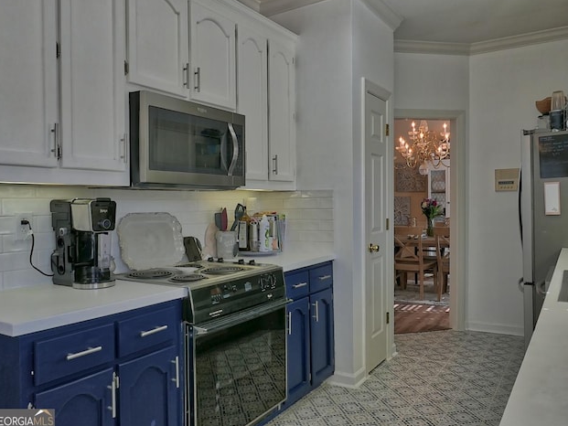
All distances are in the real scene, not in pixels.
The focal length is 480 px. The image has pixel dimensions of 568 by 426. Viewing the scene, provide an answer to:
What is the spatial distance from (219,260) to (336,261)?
2.81 ft

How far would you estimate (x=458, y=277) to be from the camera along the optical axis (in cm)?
457

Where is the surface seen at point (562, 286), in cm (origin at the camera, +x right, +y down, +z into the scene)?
(109, 29, 188)

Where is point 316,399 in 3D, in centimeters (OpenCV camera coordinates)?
(20, 116, 300)

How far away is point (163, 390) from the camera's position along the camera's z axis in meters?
1.97

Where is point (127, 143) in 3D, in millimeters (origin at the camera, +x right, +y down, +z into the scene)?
(-707, -312, 2169)

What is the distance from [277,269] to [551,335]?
162 cm

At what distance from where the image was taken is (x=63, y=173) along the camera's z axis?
1910 mm

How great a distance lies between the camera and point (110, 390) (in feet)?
5.67

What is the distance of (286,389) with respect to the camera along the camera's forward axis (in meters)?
2.71

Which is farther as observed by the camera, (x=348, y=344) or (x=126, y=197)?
(x=348, y=344)

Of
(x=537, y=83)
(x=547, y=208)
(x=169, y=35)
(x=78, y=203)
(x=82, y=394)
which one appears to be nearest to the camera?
(x=82, y=394)

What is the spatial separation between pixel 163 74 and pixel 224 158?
56 centimetres

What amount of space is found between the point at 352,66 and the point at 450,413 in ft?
7.33

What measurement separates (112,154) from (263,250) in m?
1.35

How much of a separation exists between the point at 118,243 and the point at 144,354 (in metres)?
0.81

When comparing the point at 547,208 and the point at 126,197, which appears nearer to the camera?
the point at 126,197

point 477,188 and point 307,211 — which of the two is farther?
point 477,188

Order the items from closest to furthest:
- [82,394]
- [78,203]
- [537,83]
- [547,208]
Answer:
[82,394], [78,203], [547,208], [537,83]

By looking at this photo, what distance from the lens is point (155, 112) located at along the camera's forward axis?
2229mm

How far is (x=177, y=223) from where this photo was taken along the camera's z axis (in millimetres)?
2825

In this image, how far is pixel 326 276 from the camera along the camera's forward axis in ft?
10.5

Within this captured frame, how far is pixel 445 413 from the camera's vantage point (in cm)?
280
